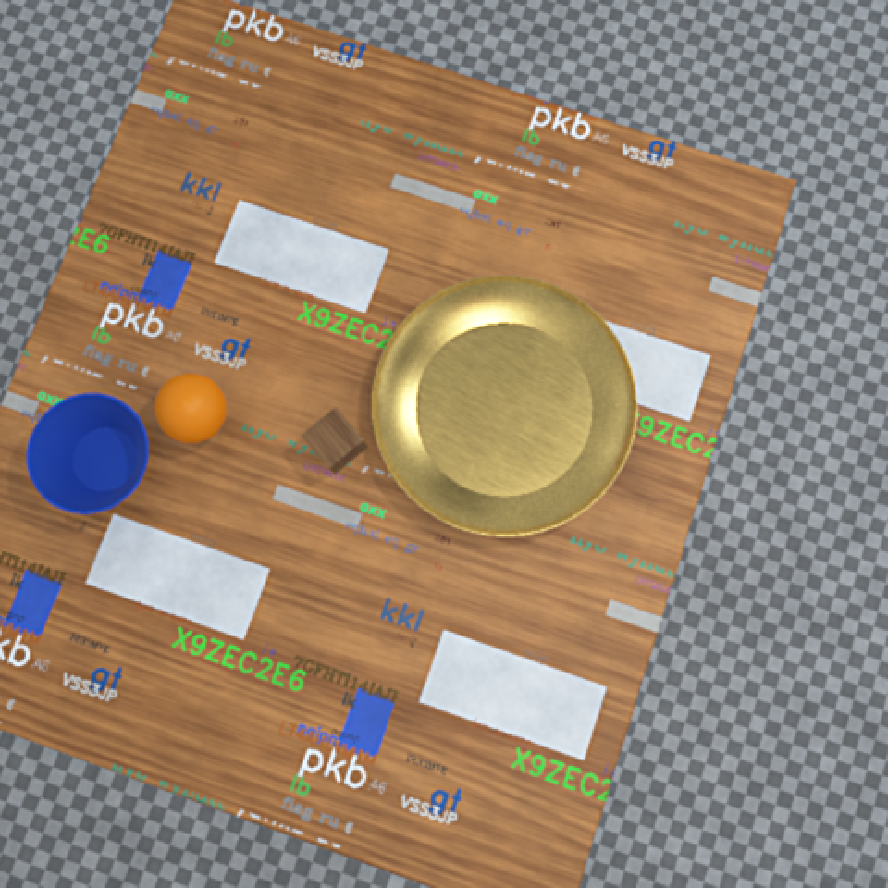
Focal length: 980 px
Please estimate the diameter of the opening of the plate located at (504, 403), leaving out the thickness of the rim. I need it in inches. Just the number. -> 10.4
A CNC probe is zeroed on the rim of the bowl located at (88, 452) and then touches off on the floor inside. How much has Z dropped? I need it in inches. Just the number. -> 1.7
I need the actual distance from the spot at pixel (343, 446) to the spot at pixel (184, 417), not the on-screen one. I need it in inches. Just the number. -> 6.1
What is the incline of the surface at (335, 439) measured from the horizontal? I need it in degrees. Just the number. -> 0
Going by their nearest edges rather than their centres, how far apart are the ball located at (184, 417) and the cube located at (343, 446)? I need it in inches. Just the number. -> 3.2
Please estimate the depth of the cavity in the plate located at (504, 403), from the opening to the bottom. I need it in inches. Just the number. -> 1.0
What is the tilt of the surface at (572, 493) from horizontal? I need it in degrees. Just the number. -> 25
